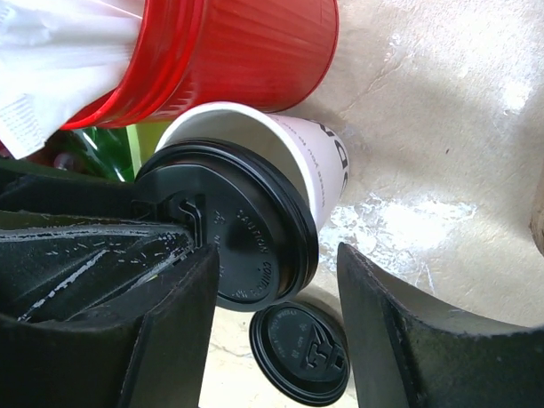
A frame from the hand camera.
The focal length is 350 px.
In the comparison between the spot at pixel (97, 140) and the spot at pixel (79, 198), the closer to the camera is the spot at pixel (79, 198).
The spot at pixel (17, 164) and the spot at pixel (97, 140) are 115 mm apart.
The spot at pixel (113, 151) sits 267 mm from the camera.
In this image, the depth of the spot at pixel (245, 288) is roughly 151 mm.
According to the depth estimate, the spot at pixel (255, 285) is 147 mm from the camera.
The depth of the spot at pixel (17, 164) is 155 mm.
